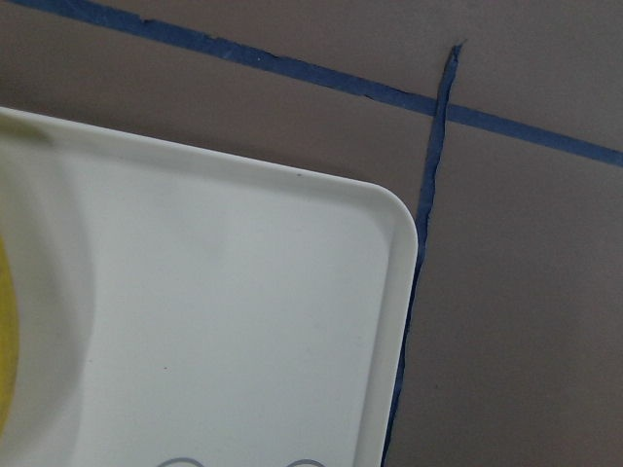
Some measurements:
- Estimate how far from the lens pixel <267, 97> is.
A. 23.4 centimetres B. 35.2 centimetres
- A.
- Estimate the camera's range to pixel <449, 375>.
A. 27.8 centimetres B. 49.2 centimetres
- A.
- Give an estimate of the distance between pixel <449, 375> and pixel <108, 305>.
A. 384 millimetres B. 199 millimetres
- B.
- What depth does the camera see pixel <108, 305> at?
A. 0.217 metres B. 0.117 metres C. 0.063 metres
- A.
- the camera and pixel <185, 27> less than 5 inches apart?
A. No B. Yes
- A.
